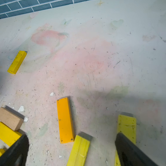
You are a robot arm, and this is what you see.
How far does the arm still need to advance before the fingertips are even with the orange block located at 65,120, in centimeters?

9.8 centimeters along the approach axis.

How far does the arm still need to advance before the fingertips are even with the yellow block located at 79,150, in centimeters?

5.1 centimeters along the approach axis.

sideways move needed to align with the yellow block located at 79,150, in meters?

Looks like 0.020 meters right.

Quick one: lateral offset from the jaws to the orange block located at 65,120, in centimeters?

1.0 centimeters left, approximately.

